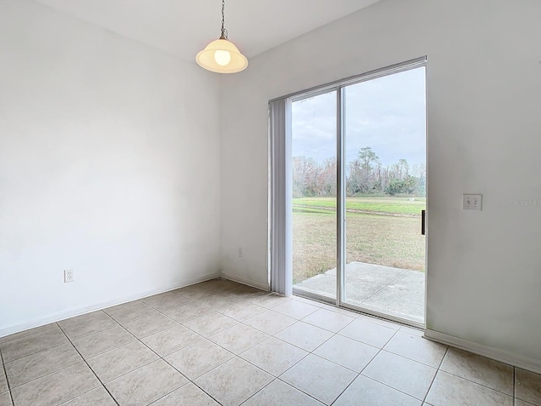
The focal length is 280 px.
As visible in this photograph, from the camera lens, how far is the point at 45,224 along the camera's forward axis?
8.66ft

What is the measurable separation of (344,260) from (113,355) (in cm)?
220

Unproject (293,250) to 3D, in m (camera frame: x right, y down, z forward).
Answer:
(0.27, 0.57, 3.41)

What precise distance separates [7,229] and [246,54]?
10.1 ft

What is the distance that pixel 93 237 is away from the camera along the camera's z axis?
294cm

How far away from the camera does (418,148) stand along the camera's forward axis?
8.14 ft

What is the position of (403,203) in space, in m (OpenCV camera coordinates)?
(1.22, 0.00, 2.58)

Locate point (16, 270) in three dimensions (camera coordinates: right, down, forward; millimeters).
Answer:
(-2252, 596, 2501)

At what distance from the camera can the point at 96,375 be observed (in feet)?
6.23

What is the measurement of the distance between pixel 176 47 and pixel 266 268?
9.48 ft

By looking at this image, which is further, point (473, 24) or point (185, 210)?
point (185, 210)

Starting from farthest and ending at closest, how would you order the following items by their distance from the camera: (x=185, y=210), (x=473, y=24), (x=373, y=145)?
(x=185, y=210) > (x=373, y=145) > (x=473, y=24)

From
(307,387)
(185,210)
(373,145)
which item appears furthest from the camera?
(185,210)

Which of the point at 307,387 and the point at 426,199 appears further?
the point at 426,199

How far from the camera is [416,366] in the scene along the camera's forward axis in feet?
6.51

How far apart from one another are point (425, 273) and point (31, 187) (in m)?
3.58

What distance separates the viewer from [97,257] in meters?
2.98

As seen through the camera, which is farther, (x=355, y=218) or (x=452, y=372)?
(x=355, y=218)

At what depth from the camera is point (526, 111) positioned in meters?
1.93

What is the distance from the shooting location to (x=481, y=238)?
211 cm

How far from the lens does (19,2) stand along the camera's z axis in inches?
97.2

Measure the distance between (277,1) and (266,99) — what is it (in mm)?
1084

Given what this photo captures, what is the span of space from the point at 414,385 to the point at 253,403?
1.03 meters
